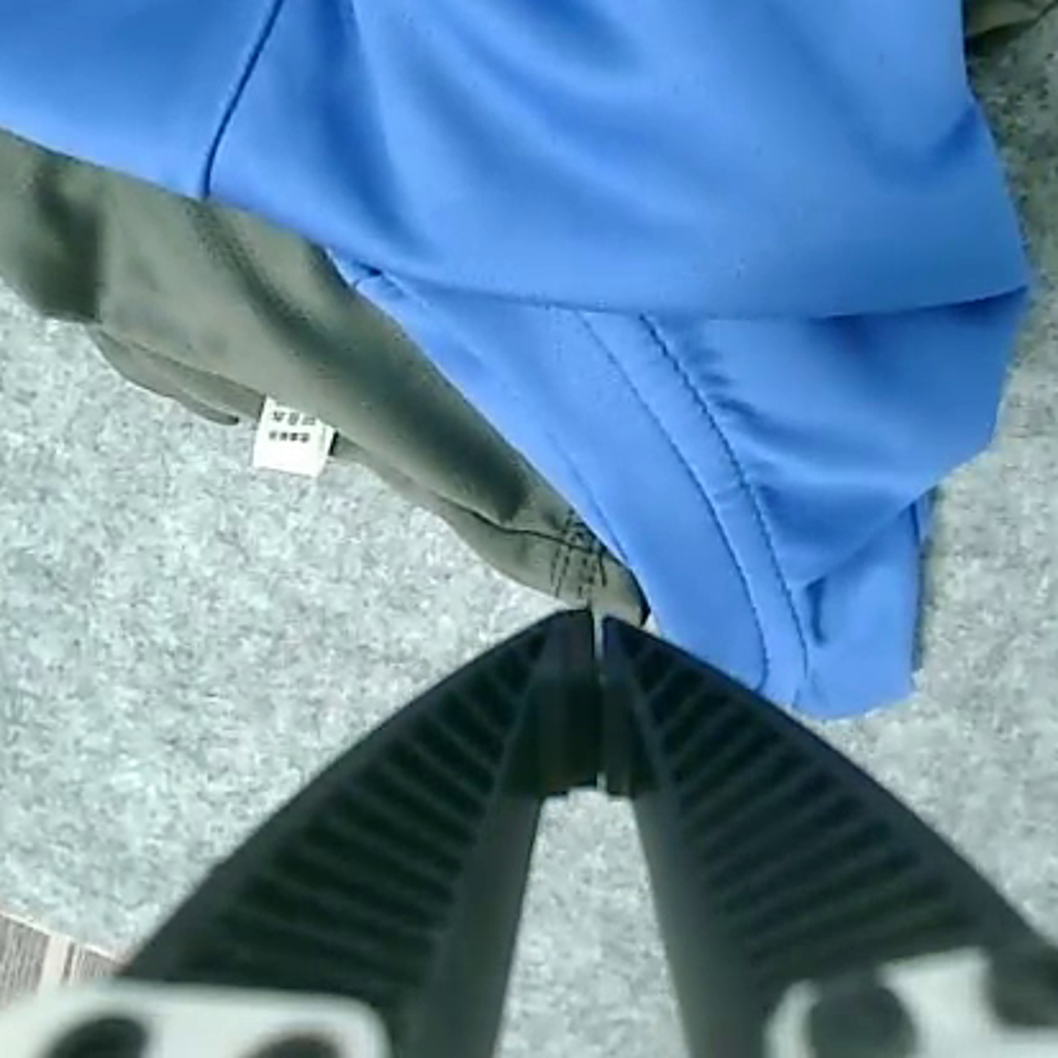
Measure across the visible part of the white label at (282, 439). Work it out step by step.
Real size ≈ 1.5 cm
Edge pixels: (257, 431), (328, 454)
Size in pixels = √((328 − 257)² + (454 − 431)²) = 75 px
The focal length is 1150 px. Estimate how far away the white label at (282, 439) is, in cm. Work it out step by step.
Depth = focal length × real size / size in pixels = 1150 × 1.5 / 75 = 23.0 cm
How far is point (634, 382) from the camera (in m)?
0.18
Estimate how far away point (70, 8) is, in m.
0.17
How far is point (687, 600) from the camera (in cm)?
20.6
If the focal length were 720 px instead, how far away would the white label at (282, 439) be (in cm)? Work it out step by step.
Depth = focal length × real size / size in pixels = 720 × 1.5 / 75 = 14.4 cm
